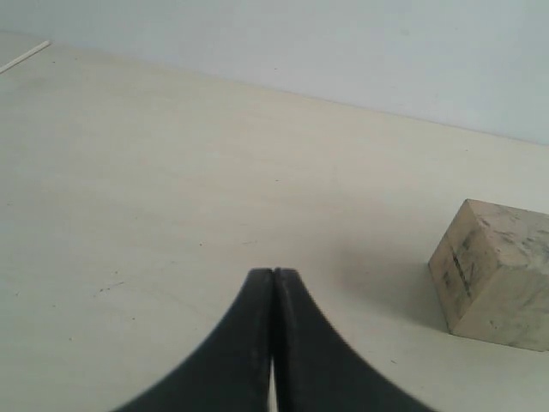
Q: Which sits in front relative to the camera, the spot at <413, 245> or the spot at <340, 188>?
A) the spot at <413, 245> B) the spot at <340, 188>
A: A) the spot at <413, 245>
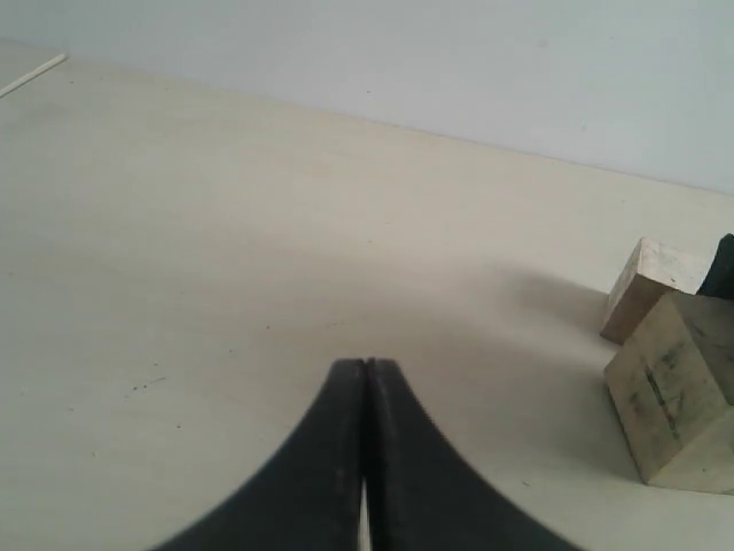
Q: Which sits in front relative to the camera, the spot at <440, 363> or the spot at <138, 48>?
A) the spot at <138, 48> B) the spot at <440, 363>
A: B) the spot at <440, 363>
